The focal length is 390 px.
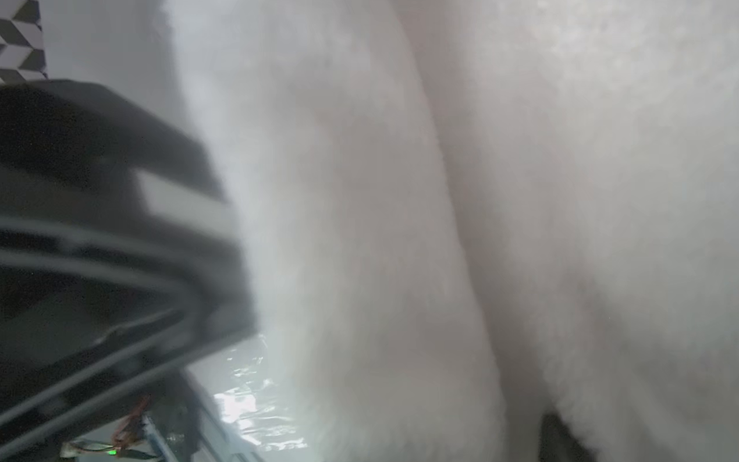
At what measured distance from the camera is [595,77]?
0.064m

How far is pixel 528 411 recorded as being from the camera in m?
0.104

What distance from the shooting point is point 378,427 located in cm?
8.5

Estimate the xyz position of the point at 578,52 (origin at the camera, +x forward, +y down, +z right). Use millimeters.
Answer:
(65, -30, 38)

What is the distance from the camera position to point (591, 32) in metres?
0.062

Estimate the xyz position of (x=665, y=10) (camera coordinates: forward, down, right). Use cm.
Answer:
(5.6, -3.3, 4.8)

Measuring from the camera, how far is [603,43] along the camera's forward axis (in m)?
0.062

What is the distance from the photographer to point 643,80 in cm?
6.0

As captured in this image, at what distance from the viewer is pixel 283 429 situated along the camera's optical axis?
24.4 centimetres

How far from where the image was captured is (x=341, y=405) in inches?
3.30

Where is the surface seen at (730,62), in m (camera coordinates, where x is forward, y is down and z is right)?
(0.053, -0.024, 0.056)

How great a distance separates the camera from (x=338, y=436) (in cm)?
8.3
